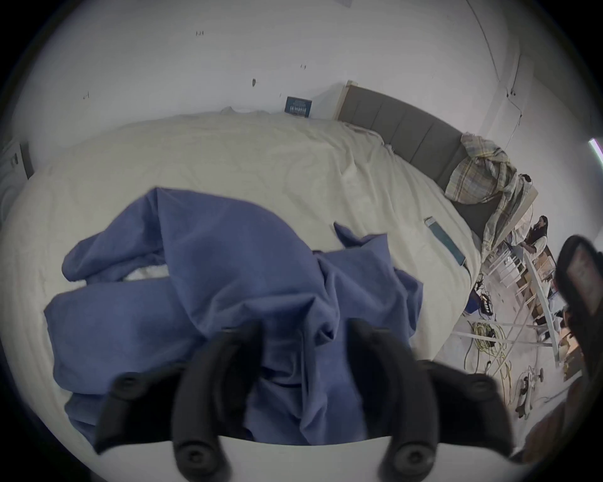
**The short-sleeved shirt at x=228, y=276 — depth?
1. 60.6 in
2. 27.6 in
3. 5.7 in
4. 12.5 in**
3

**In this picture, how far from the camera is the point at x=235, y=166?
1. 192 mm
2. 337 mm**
2

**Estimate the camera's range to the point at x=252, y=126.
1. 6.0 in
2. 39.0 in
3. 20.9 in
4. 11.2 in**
3

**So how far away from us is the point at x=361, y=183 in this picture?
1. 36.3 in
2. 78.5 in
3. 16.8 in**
3

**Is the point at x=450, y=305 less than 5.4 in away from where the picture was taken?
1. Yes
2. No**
2

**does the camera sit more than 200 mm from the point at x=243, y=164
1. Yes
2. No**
1

